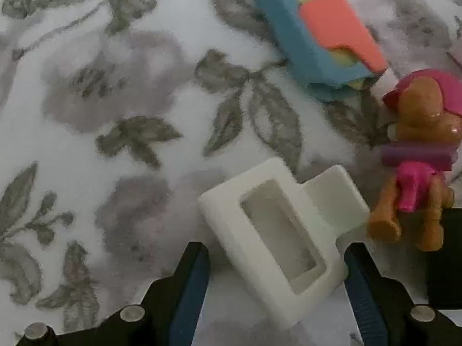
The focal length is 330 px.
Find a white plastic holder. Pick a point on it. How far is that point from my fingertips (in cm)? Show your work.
Where the fingertips would meet: pixel (272, 252), depth ≈ 13.1 cm
White plastic holder: pixel (278, 229), depth ≈ 11.0 cm
Forward = object depth - fingertip depth = 11.0 - 13.1 = -2.1 cm
Right of the fingertips ≈ 0.2 cm
Down from the fingertips ≈ -1.3 cm
Straight-line distance = √(forward² + right² + down²) = √((-2.1)² + 0.2² + (-1.3)²) = 2.5 cm
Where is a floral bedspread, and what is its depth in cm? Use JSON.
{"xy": [58, 61], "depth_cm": 13.6}
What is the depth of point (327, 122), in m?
0.147
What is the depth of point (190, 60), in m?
0.145
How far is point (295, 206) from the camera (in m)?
0.109
